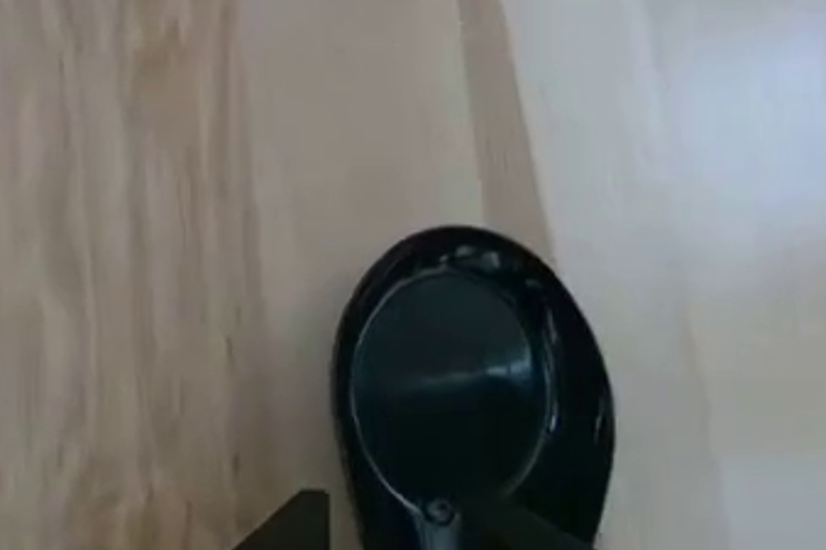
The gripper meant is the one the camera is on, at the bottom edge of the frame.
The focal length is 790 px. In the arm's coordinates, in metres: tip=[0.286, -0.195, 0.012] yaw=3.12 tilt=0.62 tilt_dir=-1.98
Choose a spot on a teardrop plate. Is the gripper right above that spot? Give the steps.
Teardrop plate: pixel (453, 424)
Where the gripper would land: (382, 535)
Offset right in the picture ≈ 0.013 m
Offset up in the picture ≈ 0.017 m
Picture right, in the arm's axes = (cos(yaw), sin(yaw)) = (cos(3.12), sin(3.12)) = (-1.000, 0.022)
Picture up, in the arm's axes = (-sin(yaw), cos(yaw)) = (-0.022, -1.000)
Move = offset right × picture right + offset up × picture up = 0.013 × (-1.000, 0.022) + 0.017 × (-0.022, -1.000) = (-0.013, -0.017) m
Target = tip + move = (0.286, -0.195) + (-0.013, -0.017) = (0.273, -0.212) m
Length of the move = √((-0.013)² + (-0.017)²) = 0.021 m
Lined up (within 0.02 m)? 0.021 ≥ 0.02, so no
